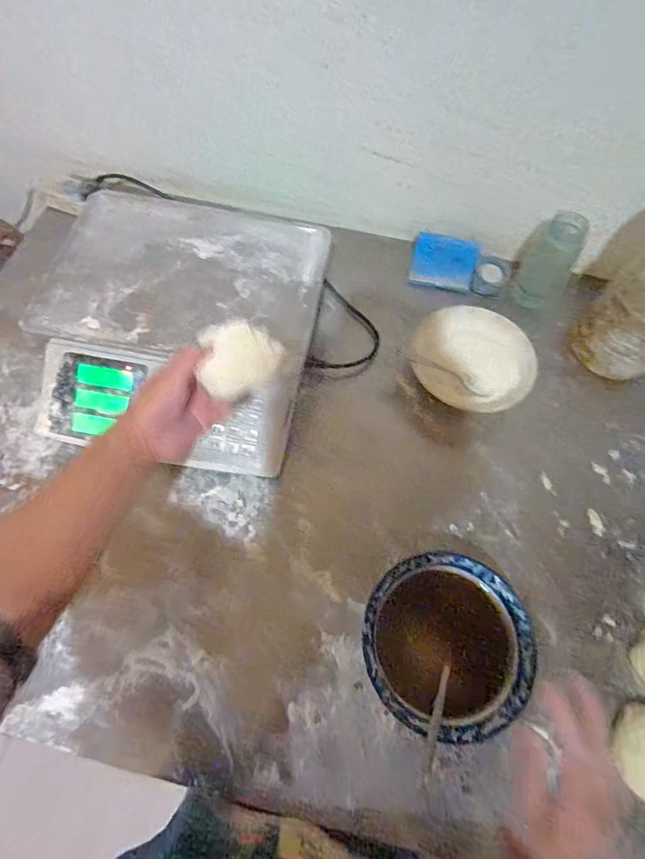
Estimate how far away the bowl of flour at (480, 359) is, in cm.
63.1
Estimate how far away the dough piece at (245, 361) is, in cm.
39.4
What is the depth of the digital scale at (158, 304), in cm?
60.8
